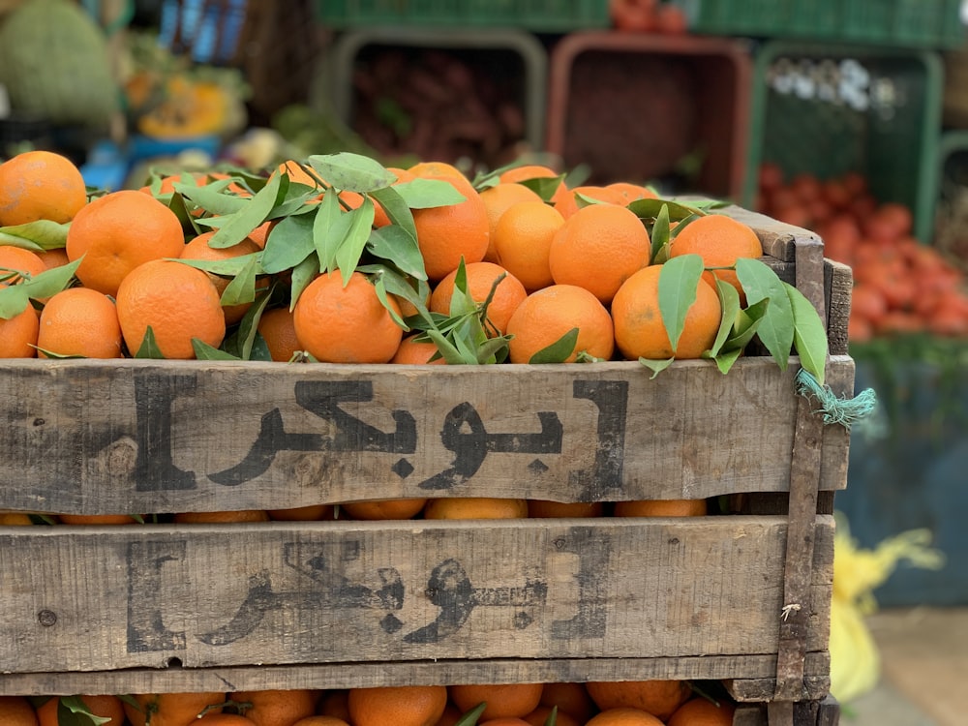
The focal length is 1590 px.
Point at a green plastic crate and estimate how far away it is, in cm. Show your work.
Pixel: (850, 118)
Edges: (753, 87), (937, 147)
Apparent size = sqrt((937 - 753)^2 + (147 - 87)^2) = 194 px
Real size ≈ 33.2 cm
Depth = focal length * real size / apparent size = 1590 * 33.2 / 194 = 272.1 cm
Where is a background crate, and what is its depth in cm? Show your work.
Pixel: (447, 108)
Edges: (331, 74), (544, 103)
Apparent size = sqrt((544 - 331)^2 + (103 - 74)^2) = 215 px
Real size ≈ 34.3 cm
Depth = focal length * real size / apparent size = 1590 * 34.3 / 215 = 253.7 cm
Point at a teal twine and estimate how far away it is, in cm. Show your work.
Pixel: (834, 403)
Edges: (797, 383), (869, 413)
Apparent size = sqrt((869 - 797)^2 + (413 - 383)^2) = 78 px
Real size ≈ 5.3 cm
Depth = focal length * real size / apparent size = 1590 * 5.3 / 78 = 108.0 cm
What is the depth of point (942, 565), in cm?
224.8
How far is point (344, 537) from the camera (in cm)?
106.2
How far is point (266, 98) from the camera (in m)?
2.950
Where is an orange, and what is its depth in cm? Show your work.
Pixel: (121, 237)
Edges: (71, 260), (174, 213)
Apparent size = sqrt((174 - 71)^2 + (260 - 213)^2) = 113 px
Real size ≈ 7.9 cm
Depth = focal length * real size / apparent size = 1590 * 7.9 / 113 = 111.2 cm
